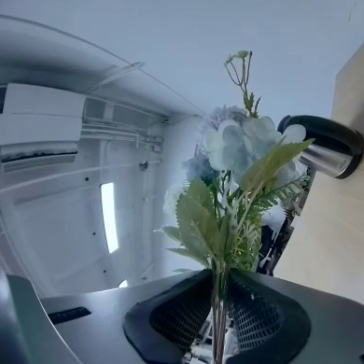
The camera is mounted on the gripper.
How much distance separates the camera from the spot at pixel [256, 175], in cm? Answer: Around 9 cm
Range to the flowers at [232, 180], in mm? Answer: Around 99 mm
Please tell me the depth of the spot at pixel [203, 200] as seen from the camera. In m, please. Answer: Around 0.10 m
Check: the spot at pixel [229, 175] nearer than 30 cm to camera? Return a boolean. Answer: True
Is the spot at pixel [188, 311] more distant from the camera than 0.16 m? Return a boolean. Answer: False
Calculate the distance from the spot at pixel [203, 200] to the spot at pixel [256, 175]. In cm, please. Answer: Around 4 cm
